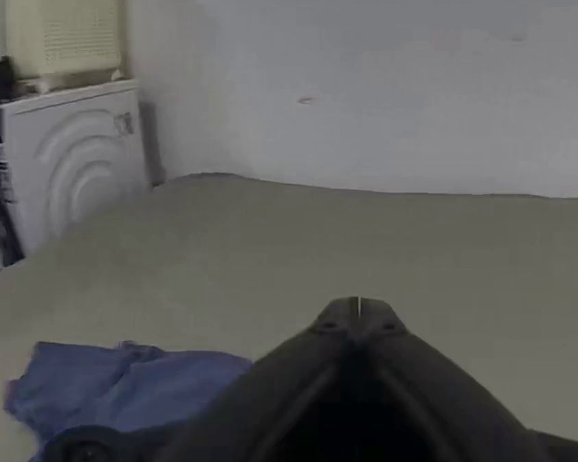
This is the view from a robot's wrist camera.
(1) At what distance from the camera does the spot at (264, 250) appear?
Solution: 823 millimeters
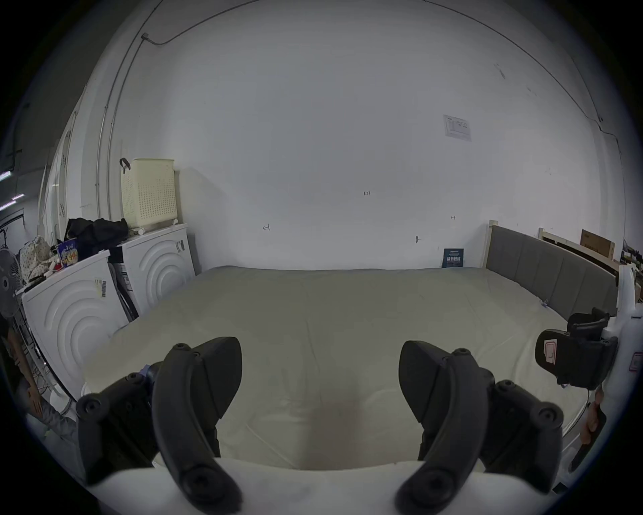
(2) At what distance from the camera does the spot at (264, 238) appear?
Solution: 1215 millimeters
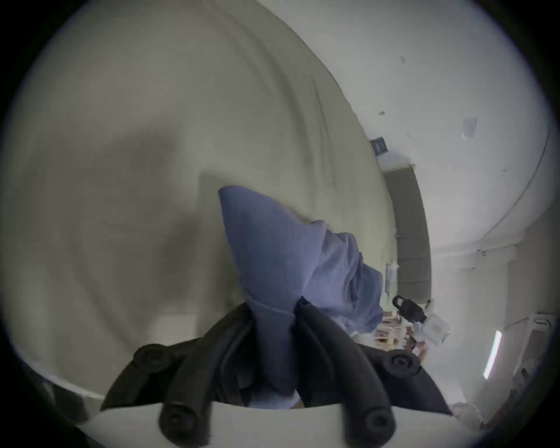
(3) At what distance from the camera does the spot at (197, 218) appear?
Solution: 105 millimeters
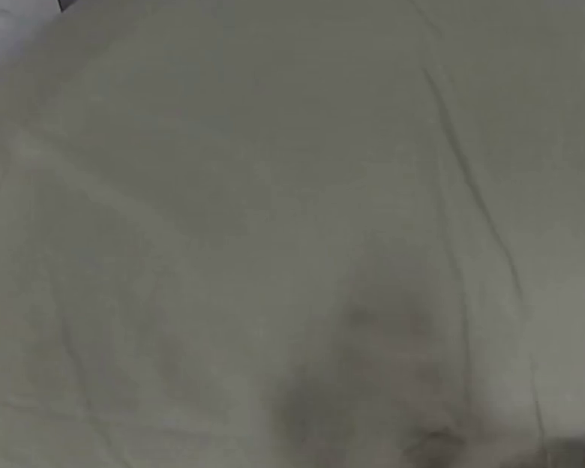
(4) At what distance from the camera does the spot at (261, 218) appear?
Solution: 276 millimeters
